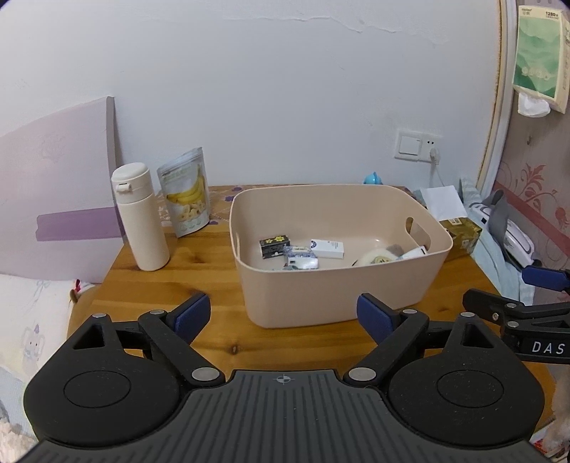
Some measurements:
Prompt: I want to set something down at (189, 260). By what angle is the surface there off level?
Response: 0 degrees

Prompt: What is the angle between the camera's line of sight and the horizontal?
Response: 34 degrees

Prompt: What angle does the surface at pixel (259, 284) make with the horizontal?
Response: 85 degrees

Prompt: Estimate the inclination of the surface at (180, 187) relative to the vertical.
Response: 10 degrees

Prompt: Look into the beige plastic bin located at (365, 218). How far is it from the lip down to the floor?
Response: 4.5 in

